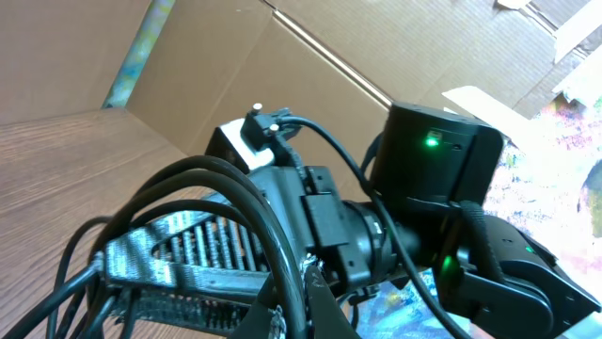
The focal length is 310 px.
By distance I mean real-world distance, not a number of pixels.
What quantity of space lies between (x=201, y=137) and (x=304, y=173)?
0.72m

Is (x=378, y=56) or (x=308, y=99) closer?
(x=378, y=56)

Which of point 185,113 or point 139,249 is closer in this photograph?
point 139,249

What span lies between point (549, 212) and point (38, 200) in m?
1.05

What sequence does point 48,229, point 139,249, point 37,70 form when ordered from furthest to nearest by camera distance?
point 37,70 → point 48,229 → point 139,249

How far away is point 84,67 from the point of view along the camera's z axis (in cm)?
63.2

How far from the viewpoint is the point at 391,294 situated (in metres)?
0.89

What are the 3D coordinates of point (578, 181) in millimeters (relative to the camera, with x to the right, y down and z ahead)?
(638, 26, 699)

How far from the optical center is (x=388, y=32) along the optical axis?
662mm

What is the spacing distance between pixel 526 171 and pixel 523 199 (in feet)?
0.23

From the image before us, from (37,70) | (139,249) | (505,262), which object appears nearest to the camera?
(139,249)

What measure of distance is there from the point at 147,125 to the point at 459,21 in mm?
800

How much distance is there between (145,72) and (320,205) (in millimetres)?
816

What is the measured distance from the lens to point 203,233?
129 mm

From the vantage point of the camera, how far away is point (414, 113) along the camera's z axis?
0.18 metres

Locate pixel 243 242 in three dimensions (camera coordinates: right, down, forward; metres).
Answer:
(-0.026, 0.032, 0.134)

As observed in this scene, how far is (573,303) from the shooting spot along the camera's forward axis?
0.17m

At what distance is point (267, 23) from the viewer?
69.9 centimetres

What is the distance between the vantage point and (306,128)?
29.87 inches

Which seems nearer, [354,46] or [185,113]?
[354,46]

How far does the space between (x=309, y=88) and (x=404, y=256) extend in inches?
23.77

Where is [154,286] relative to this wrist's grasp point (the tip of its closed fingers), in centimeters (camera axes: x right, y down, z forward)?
(-5.2, 0.8, 1.3)

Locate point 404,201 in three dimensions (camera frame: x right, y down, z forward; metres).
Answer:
(0.064, 0.019, 0.191)

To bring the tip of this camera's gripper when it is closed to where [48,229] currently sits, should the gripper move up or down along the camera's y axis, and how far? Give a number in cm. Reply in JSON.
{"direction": "down", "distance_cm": 5.7}

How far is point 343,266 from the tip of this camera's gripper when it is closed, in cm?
4.2

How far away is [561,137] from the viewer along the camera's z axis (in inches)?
26.53

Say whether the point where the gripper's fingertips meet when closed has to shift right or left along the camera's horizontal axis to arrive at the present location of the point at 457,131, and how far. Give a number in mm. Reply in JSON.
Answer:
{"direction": "right", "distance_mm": 91}
